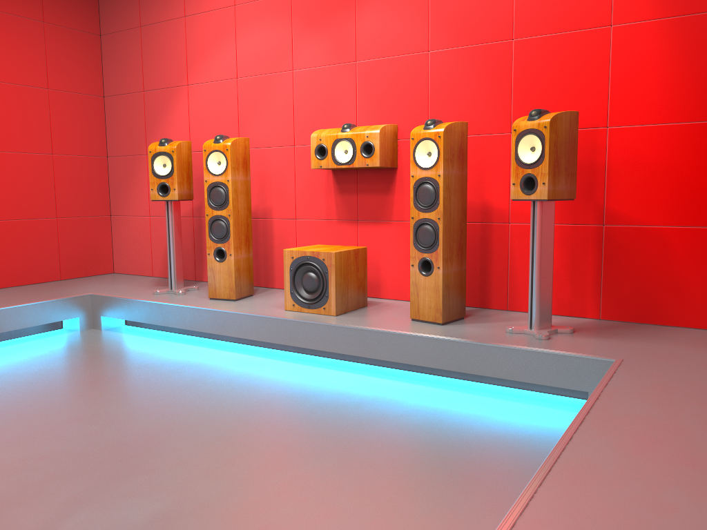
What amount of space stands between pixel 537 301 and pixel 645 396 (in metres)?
0.91

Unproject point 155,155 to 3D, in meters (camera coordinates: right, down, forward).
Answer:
(-1.33, -0.73, 4.10)

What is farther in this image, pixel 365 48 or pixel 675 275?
pixel 365 48

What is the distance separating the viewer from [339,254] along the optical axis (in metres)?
3.39

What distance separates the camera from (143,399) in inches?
111

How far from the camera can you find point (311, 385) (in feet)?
9.80

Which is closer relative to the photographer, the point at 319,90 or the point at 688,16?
the point at 688,16

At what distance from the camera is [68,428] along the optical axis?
2.46m

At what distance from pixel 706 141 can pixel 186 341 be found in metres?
3.11

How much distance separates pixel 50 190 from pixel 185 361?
229cm

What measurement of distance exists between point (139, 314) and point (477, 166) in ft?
7.70

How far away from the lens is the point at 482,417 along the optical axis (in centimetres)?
255

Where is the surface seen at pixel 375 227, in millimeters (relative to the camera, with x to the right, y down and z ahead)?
(139, -240, 3910)

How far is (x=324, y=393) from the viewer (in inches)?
113

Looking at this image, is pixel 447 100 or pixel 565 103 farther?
pixel 447 100

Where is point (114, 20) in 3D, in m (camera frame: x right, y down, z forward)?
(-1.95, -2.00, 4.99)

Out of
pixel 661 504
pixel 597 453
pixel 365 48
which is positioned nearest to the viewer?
pixel 661 504

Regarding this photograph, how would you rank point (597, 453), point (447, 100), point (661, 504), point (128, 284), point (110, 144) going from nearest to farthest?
point (661, 504)
point (597, 453)
point (447, 100)
point (128, 284)
point (110, 144)

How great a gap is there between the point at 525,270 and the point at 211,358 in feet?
6.05

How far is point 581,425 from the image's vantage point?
179cm

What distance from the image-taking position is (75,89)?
494 centimetres

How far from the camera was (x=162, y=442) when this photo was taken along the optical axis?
2.32 meters

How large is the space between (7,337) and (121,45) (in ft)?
8.20
